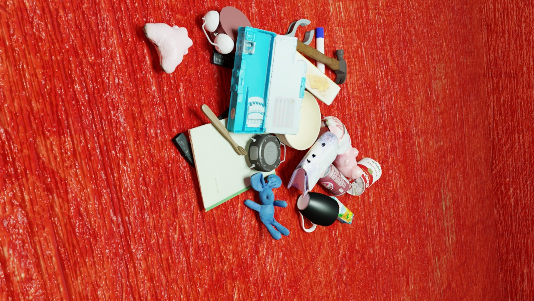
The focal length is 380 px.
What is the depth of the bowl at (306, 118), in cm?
99.5
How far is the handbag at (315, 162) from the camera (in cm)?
101.9
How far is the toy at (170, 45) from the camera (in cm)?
75.4
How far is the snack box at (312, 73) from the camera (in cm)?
98.3
